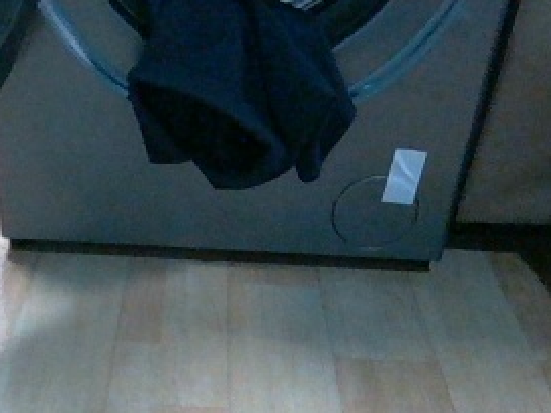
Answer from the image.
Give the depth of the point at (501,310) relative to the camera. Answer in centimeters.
Its depth is about 111.4 centimeters.
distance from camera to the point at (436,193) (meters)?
It's roughly 1.111 meters from the lens.
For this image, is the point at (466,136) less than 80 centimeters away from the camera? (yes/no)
no
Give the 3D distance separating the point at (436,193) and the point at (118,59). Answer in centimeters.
Best guess: 45.2 centimeters.
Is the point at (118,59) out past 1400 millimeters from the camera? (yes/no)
no
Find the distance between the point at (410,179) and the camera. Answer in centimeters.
Looks like 109.5 centimeters.
